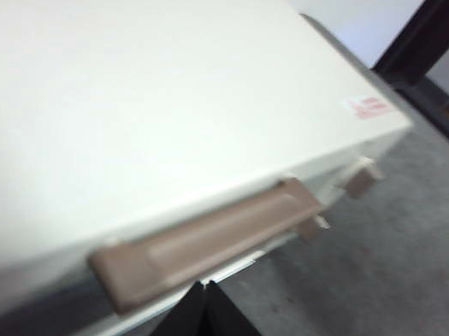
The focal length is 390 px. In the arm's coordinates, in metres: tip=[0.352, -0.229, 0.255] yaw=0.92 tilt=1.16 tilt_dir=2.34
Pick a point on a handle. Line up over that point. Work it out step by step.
Handle: at (208, 240)
Going straight down, the gripper lands at: (187, 324)
Gap right in the image ≈ 0.011 m
Gap up in the image ≈ 0.048 m
Image right, in the arm's axes = (cos(yaw), sin(yaw)) = (cos(0.92), sin(0.92)) = (0.606, 0.796)
Image up, in the arm's axes = (-sin(yaw), cos(yaw)) = (-0.796, 0.606)
Move = gap right × image right + gap up × image up = 0.011 × (0.606, 0.796) + 0.048 × (-0.796, 0.606) = (-0.032, 0.038) m
New position = tip + move = (0.352, -0.229) + (-0.032, 0.038) = (0.320, -0.191) m
Distance to move = √((-0.032)² + 0.038²) = 0.050 m
Lined up already (within 0.02 m)? 0.050 ≥ 0.02, so no
